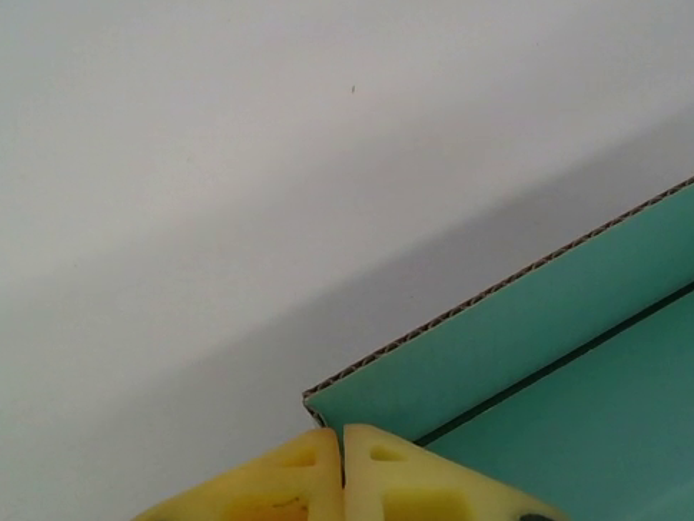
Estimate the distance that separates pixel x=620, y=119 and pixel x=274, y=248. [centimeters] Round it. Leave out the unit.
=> 18
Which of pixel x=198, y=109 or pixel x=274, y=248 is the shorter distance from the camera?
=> pixel x=274, y=248
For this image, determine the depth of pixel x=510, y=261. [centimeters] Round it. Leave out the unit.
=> 23
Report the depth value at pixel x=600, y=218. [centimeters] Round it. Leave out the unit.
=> 24
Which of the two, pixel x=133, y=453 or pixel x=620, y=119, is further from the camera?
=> pixel x=620, y=119
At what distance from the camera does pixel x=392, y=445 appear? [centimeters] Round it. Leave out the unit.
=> 8
